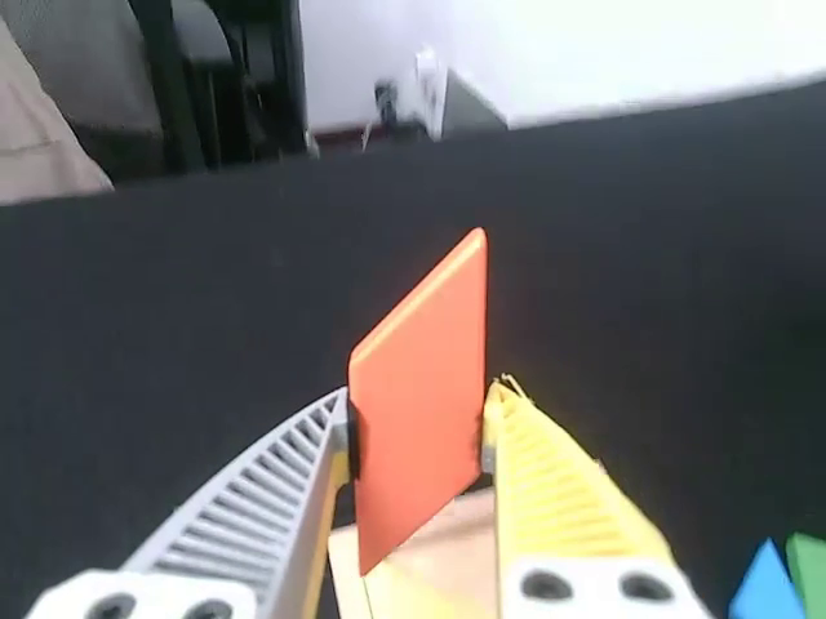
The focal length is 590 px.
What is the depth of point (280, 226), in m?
0.372
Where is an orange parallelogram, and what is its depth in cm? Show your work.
Pixel: (417, 370)
Edges: (352, 400), (483, 402)
Span in pixels = √((483 − 352)² + (402 − 400)²) = 131 px
Physical span ≈ 2.7 cm
Distance from the camera = focal length × physical span / span in pixels = 590 × 2.7 / 131 = 12.2 cm
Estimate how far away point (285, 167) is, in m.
0.419
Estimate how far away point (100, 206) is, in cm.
37.7
